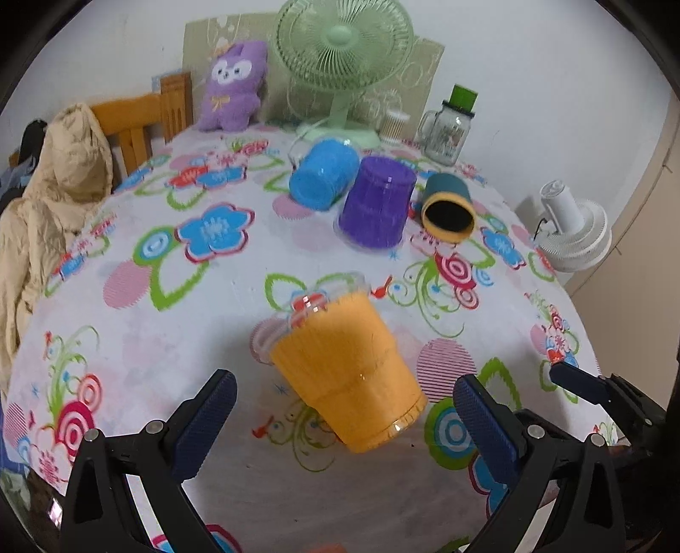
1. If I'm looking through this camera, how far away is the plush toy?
Approximately 354 millimeters
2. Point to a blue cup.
(323, 175)
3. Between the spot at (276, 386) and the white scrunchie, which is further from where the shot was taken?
This image doesn't seem to have a white scrunchie in it.
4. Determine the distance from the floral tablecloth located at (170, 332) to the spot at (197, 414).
Approximately 122 millimeters
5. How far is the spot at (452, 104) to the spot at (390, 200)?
Approximately 393 millimeters
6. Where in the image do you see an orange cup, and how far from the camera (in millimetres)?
(349, 370), 115 millimeters
